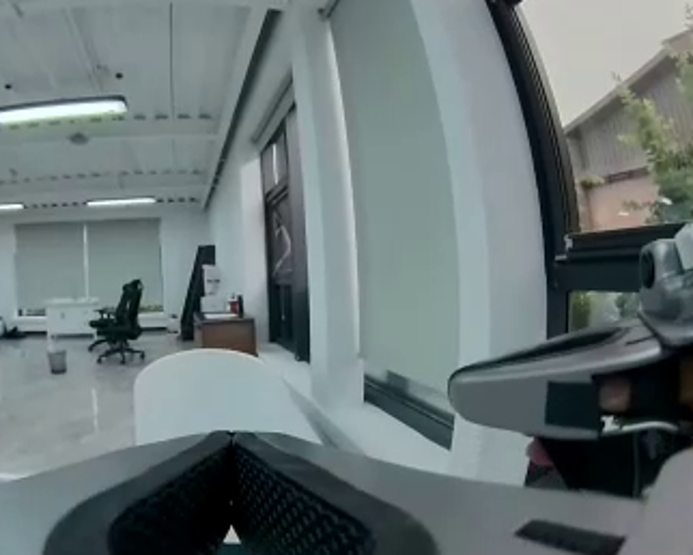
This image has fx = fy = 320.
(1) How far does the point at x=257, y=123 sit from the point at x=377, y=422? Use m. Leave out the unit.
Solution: 2.75
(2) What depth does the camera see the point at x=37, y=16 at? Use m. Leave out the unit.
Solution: 1.10
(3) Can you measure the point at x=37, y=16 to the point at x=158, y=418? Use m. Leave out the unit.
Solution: 2.56
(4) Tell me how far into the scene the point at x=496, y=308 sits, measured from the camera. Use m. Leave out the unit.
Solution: 0.75
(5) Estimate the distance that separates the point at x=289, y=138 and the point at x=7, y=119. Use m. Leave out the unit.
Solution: 2.42
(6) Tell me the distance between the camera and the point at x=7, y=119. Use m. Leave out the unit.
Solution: 1.53
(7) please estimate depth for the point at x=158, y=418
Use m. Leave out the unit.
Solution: 1.03
